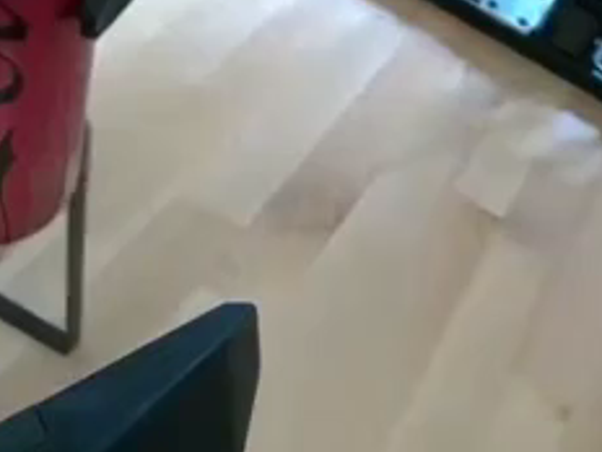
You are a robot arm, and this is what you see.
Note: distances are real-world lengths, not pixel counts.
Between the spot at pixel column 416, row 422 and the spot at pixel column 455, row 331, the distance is 7 centimeters.
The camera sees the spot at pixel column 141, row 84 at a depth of 60 centimeters.
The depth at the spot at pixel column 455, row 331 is 53 centimeters.
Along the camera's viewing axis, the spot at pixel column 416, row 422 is 49 centimeters out.
